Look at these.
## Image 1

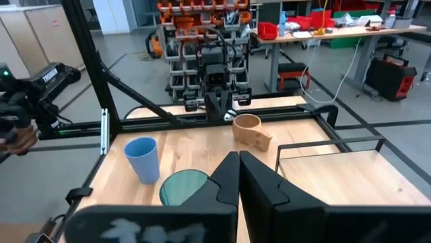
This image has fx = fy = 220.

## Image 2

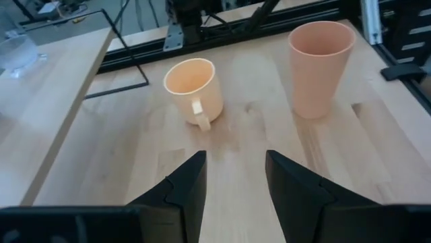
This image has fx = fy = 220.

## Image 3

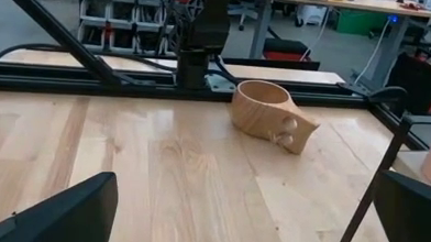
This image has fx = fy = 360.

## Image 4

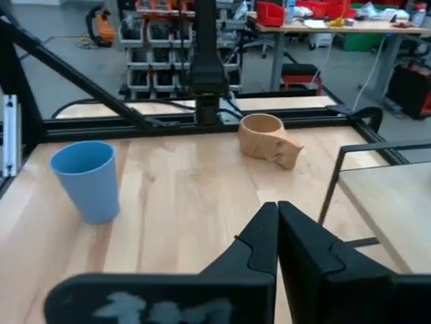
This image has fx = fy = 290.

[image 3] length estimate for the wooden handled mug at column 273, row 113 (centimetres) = 13.4
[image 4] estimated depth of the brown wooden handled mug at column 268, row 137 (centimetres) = 55.7
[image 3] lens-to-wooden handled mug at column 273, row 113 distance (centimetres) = 52.9
